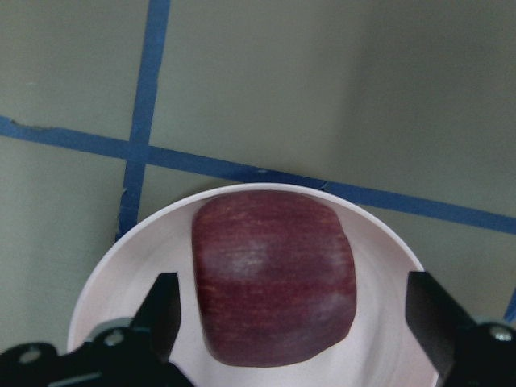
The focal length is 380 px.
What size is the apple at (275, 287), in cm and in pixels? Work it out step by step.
Physical span ≈ 7.0 cm
Opposite edges: (266, 190), (283, 364)
Span in pixels = √((283 − 266)² + (364 − 190)²) = 175 px
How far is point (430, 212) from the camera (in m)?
0.215
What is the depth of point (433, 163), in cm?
20.8
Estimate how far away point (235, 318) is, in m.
0.132
